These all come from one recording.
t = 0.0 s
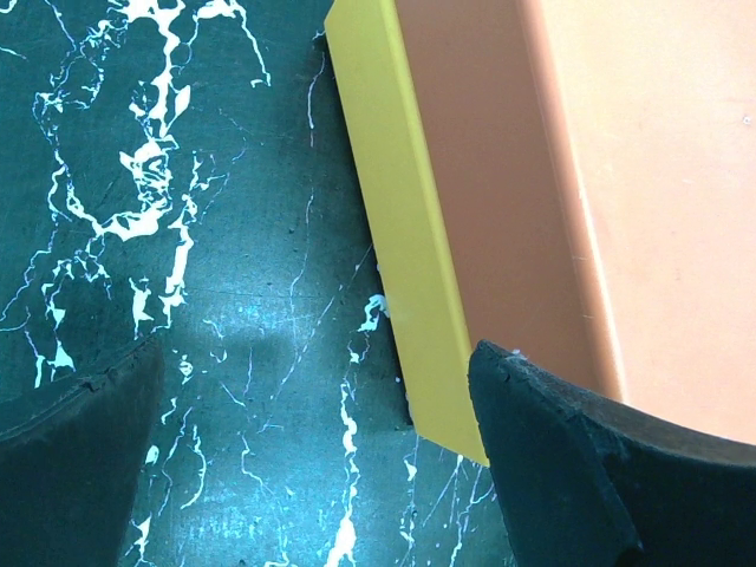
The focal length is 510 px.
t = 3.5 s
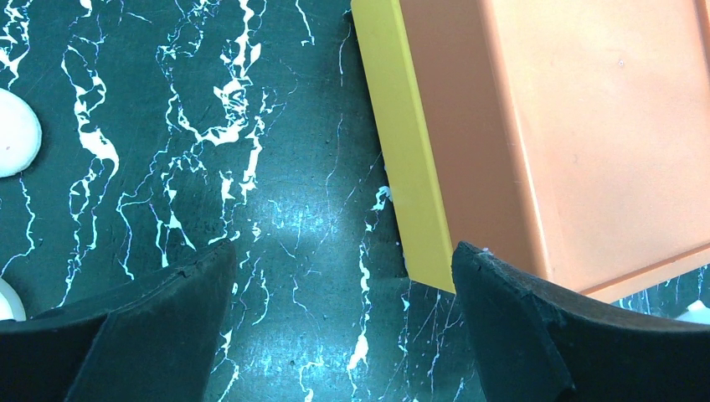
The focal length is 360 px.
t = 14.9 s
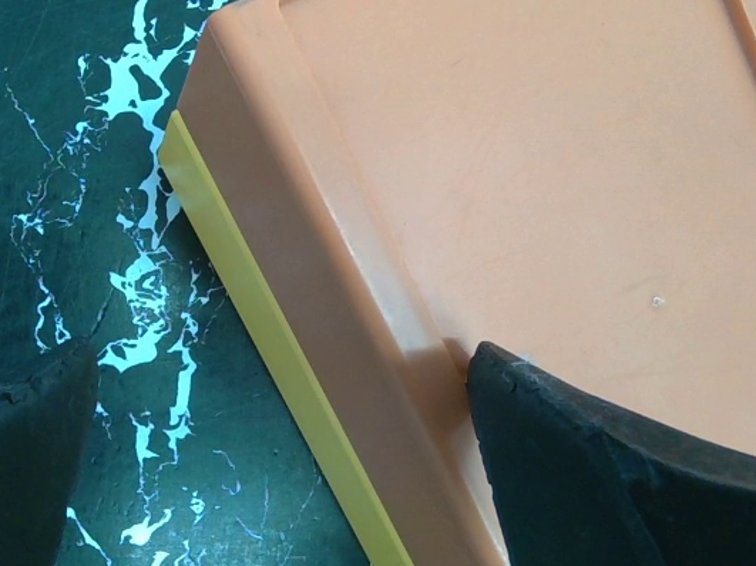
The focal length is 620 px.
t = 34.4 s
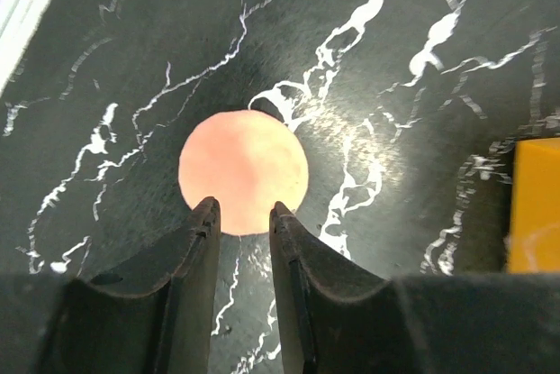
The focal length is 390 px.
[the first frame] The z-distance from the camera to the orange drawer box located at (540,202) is 0.153m.
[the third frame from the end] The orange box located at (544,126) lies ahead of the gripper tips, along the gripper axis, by 0.052m.
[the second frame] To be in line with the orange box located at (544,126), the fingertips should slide 0.093m to the right.
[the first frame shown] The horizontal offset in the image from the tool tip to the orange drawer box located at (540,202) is 0.068m to the right.
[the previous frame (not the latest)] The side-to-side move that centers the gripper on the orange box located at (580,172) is 0.080m to the right.
